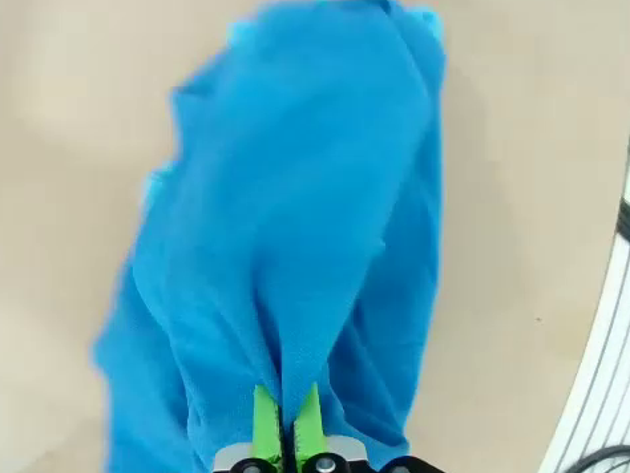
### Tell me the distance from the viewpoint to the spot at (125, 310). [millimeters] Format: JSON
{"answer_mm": 306}

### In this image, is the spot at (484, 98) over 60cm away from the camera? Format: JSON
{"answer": false}

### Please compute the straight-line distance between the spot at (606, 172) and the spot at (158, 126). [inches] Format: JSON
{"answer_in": 13.8}

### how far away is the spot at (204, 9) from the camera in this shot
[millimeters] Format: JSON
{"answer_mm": 329}

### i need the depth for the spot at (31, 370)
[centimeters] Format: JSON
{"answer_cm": 33.7}

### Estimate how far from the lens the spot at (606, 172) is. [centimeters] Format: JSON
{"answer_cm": 34.0}

